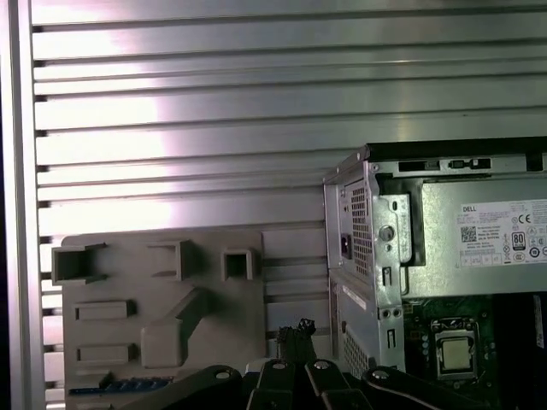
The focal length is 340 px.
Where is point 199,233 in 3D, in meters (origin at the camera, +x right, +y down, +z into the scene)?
(-0.080, 0.026, 0.371)

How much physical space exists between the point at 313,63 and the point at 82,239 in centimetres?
32.4

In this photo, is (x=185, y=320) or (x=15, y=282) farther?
(x=15, y=282)

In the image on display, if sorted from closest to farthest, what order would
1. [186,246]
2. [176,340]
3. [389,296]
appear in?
1. [389,296]
2. [176,340]
3. [186,246]

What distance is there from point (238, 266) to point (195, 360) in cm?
11.2

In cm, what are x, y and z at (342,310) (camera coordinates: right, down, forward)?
(6.3, 9.1, 30.6)

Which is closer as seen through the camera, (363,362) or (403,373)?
(403,373)

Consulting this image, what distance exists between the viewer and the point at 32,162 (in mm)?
375

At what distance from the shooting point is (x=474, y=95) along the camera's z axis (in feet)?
1.28

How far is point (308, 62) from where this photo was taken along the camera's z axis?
1.264 feet

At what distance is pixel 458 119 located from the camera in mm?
389

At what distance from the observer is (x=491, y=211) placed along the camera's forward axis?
8.83 inches

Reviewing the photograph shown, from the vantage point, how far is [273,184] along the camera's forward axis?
0.38m

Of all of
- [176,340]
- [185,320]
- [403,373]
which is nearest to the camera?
[403,373]

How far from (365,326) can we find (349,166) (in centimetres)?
11.5

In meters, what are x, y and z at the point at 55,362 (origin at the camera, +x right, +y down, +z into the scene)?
(-0.239, 0.168, 0.368)

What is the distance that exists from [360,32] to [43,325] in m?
0.49

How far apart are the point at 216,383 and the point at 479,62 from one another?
447 mm

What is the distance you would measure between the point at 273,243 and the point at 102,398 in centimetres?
24.8

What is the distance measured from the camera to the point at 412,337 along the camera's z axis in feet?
1.17

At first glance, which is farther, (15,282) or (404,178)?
(15,282)

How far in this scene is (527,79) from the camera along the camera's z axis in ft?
1.28

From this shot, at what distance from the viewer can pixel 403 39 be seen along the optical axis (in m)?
0.39
